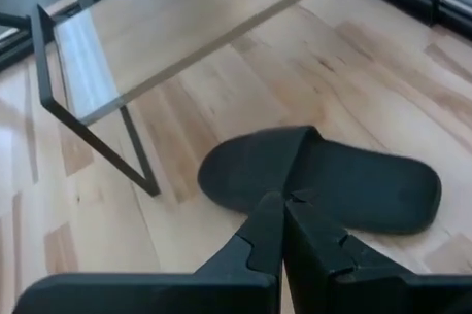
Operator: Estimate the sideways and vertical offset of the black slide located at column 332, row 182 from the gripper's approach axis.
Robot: The gripper should go 6.9 cm right and 8.8 cm down.
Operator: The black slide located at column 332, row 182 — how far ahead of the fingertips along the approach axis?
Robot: Still 19.5 cm.
